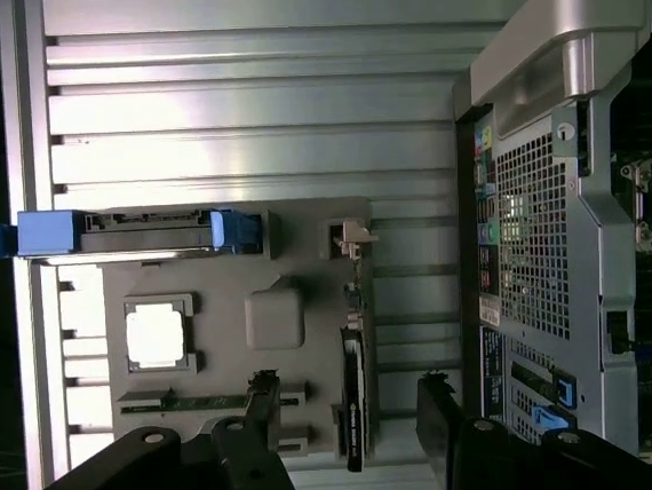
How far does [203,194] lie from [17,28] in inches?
8.11

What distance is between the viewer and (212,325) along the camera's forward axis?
1.190ft

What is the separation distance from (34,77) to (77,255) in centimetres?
24.1

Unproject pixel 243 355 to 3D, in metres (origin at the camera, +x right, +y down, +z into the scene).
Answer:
(-0.068, 0.090, 0.364)

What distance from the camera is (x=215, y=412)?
0.337 metres

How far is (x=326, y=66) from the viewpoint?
14.51 inches

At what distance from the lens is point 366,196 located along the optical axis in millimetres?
371

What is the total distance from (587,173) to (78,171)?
1.196ft

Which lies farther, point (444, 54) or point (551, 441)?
point (444, 54)

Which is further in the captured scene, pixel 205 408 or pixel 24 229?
pixel 205 408

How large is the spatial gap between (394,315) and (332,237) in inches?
3.60

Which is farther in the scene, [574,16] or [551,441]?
[574,16]

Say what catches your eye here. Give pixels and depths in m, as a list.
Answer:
- gpu [352,406]: 0.291 m

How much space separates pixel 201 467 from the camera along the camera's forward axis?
0.097 metres

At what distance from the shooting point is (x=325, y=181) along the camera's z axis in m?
0.370

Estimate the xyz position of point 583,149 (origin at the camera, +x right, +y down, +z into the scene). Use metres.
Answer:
(0.127, -0.047, 0.222)

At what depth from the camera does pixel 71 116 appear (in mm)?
368

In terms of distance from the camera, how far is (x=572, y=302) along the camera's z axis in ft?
0.744
